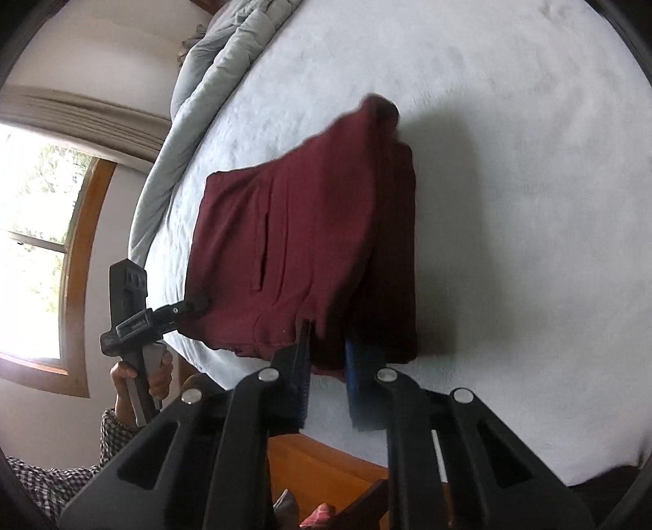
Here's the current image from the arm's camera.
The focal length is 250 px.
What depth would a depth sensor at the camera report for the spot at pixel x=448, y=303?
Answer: roughly 0.158 m
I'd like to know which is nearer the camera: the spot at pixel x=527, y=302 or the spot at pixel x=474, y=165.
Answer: the spot at pixel x=527, y=302
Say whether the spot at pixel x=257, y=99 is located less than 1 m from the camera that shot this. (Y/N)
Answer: Y
